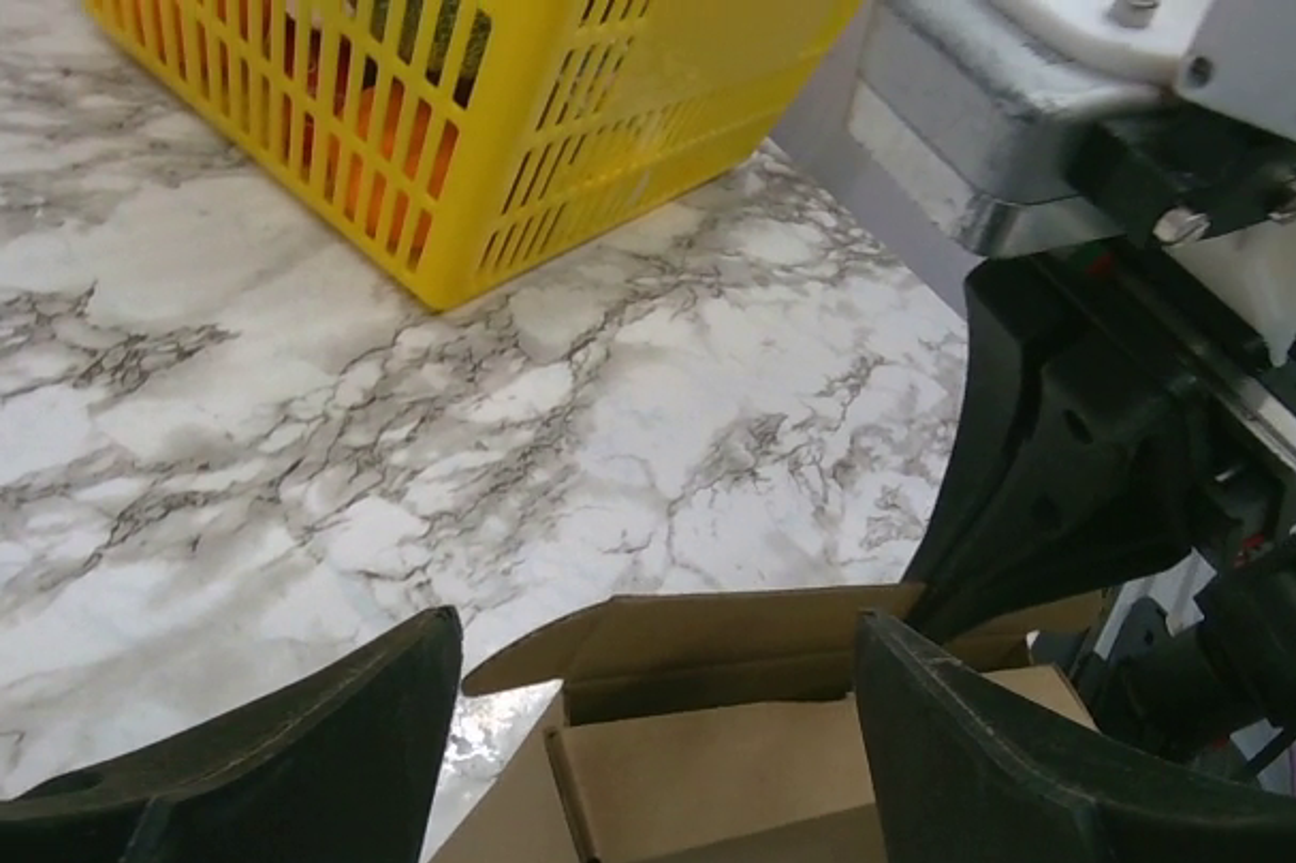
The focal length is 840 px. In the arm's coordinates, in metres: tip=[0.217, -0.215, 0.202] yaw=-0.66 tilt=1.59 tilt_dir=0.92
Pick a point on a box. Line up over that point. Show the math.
Box: pixel (686, 799)
Where the gripper would land: (587, 714)
Offset right in the image ≈ 0.026 m
Offset up in the image ≈ -0.012 m
Image right, in the arm's axes = (cos(yaw), sin(yaw)) = (cos(-0.66), sin(-0.66)) = (0.790, -0.613)
Image up, in the arm's axes = (-sin(yaw), cos(yaw)) = (0.613, 0.790)
Move = offset right × image right + offset up × image up = 0.026 × (0.790, -0.613) + (-0.012) × (0.613, 0.790) = (0.013, -0.025) m
New position = tip + move = (0.217, -0.215) + (0.013, -0.025) = (0.230, -0.240) m
Distance to move = √(0.013² + (-0.025)²) = 0.028 m
Lined up to begin with (within 0.02 m)? 0.028 ≥ 0.02, so no
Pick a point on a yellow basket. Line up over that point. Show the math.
Yellow basket: pixel (543, 118)
Where the gripper would land: (587, 714)
Offset right in the image ≈ -0.037 m
Offset up in the image ≈ 0.280 m
Image right, in the arm's axes = (cos(yaw), sin(yaw)) = (cos(-0.66), sin(-0.66)) = (0.790, -0.613)
Image up, in the arm's axes = (-sin(yaw), cos(yaw)) = (0.613, 0.790)
Move = offset right × image right + offset up × image up = -0.037 × (0.790, -0.613) + 0.280 × (0.613, 0.790) = (0.142, 0.244) m
New position = tip + move = (0.217, -0.215) + (0.142, 0.244) = (0.359, 0.029) m
Distance to move = √(0.142² + 0.244²) = 0.282 m
Lined up to begin with (within 0.02 m)? 0.282 ≥ 0.02, so no
